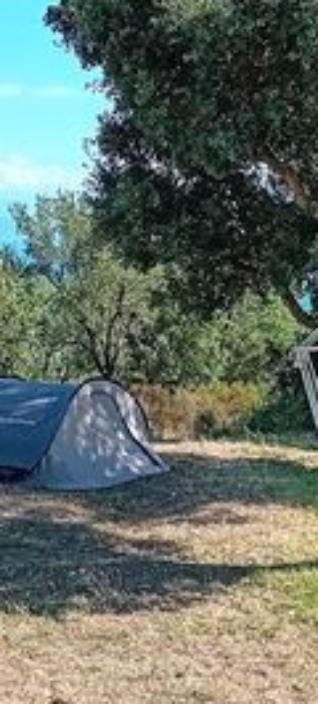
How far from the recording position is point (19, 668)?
679 centimetres

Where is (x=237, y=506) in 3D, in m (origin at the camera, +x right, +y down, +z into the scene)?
(0.73, 1.45, 11.27)

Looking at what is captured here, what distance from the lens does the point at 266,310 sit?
81.1 ft

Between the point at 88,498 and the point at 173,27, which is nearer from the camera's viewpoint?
the point at 173,27

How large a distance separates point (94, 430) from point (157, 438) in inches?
189

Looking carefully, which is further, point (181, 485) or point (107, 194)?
point (181, 485)

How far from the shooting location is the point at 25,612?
25.8 feet

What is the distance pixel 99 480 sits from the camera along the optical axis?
1253cm

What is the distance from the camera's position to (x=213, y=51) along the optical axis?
310 inches

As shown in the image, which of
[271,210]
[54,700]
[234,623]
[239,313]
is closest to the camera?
[54,700]

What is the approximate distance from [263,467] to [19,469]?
282cm

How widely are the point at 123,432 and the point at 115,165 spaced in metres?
3.51

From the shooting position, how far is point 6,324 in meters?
16.7

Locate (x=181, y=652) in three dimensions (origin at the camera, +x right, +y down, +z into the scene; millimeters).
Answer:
(131, 1753, 7025)

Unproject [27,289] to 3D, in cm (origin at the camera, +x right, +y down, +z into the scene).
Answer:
(-191, -91, 1770)

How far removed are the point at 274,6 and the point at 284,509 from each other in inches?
195

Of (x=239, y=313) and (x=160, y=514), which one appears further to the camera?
(x=239, y=313)

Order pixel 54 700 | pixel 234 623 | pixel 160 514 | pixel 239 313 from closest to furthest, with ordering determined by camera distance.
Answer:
pixel 54 700 → pixel 234 623 → pixel 160 514 → pixel 239 313

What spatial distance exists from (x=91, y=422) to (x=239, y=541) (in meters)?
3.34

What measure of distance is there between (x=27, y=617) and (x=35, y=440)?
490 centimetres

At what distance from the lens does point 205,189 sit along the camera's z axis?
9.39 m

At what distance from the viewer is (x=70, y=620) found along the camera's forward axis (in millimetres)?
7713

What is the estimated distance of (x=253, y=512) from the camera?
1098cm
